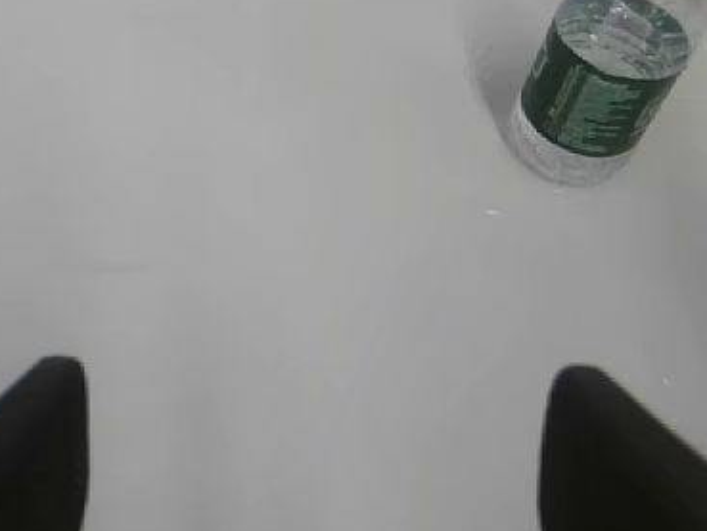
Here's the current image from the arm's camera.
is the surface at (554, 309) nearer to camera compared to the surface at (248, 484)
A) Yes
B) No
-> B
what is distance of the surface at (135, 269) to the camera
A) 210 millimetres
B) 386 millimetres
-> B
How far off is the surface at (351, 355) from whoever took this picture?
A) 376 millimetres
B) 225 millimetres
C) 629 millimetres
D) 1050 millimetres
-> A
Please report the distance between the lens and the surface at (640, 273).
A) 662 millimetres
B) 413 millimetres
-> B
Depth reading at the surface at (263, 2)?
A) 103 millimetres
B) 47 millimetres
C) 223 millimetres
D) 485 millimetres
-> D
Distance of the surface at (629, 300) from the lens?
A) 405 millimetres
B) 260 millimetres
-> A
